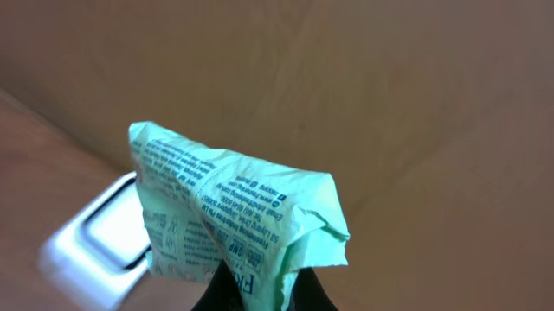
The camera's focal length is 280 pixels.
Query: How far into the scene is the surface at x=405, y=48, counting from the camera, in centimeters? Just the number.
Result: 18.8
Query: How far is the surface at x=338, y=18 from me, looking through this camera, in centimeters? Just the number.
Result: 19.1
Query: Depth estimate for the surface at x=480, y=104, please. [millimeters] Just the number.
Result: 193
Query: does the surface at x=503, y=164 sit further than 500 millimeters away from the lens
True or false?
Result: false
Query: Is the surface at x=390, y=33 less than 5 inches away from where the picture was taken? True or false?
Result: false
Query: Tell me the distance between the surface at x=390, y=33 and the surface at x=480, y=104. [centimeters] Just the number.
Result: 8.0
